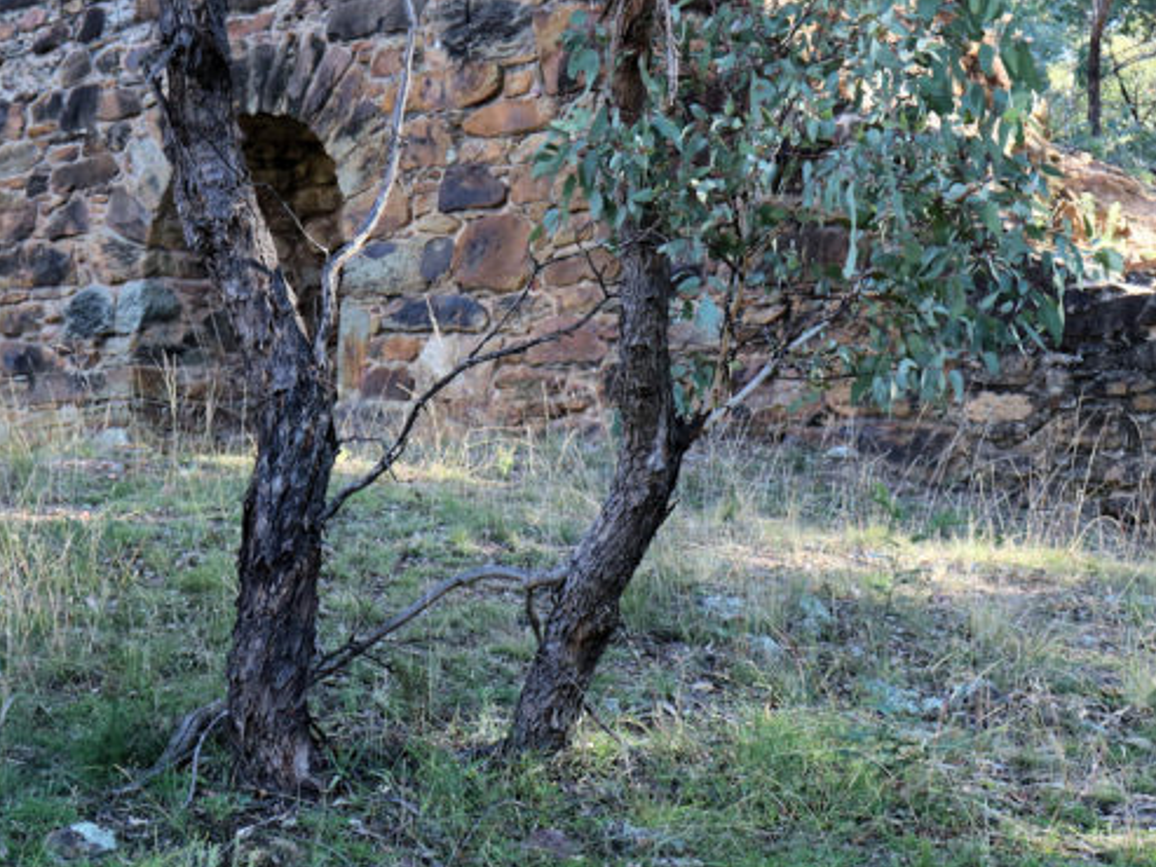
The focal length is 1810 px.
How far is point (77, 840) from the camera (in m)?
3.62
